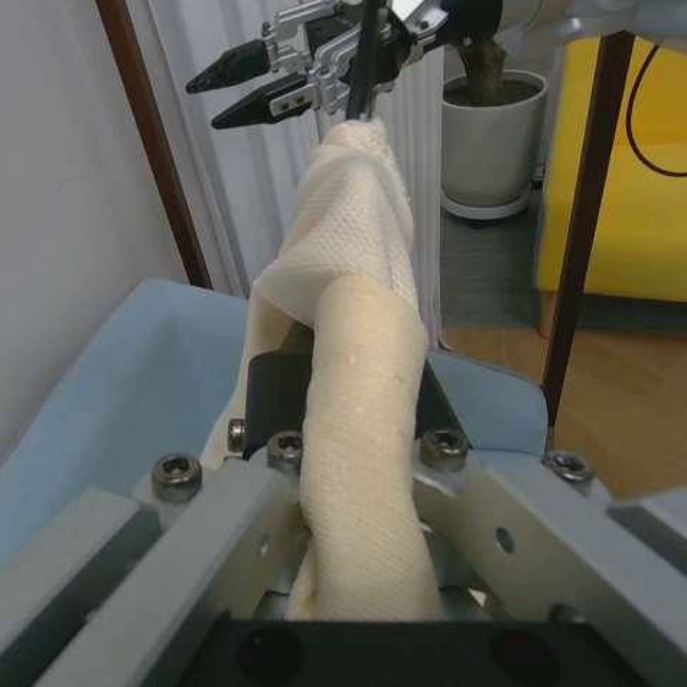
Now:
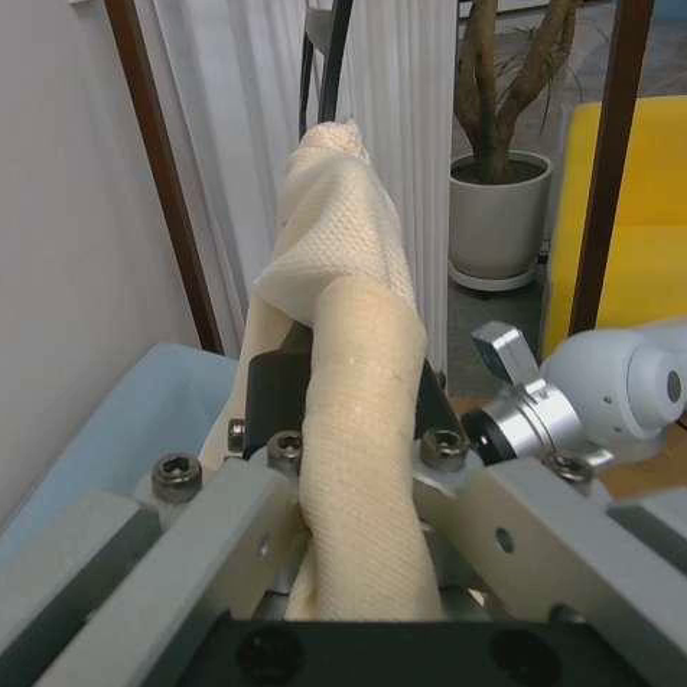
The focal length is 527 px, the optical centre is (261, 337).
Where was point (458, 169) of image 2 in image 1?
[450, 92]
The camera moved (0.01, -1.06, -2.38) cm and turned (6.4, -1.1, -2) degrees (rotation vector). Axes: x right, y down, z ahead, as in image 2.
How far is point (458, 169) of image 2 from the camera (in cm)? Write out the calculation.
In image 1: (450, 92)
Lens distortion: small
Without the rotation = (450, 92) rotated by (-6.4, 1.1, 2) degrees = (460, 165)
Disparity in y = 165 - 169 = -4 px, too small to triangulate
Depth by eye ≈ 200.0 cm
